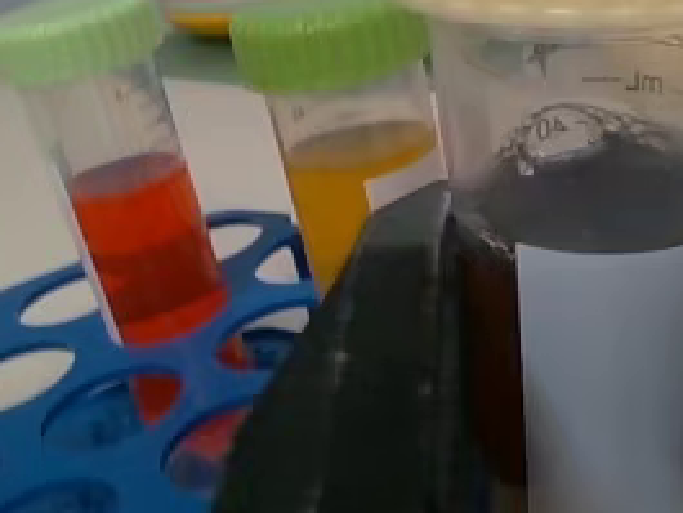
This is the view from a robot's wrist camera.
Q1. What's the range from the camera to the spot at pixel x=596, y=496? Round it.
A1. Around 0.08 metres

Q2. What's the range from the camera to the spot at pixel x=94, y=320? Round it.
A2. Around 0.25 metres

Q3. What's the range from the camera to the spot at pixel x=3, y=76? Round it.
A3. Around 0.22 metres

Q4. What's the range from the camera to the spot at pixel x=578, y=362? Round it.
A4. Around 0.08 metres

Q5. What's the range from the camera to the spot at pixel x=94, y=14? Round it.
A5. Around 0.21 metres

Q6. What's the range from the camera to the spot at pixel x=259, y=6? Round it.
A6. Around 0.18 metres

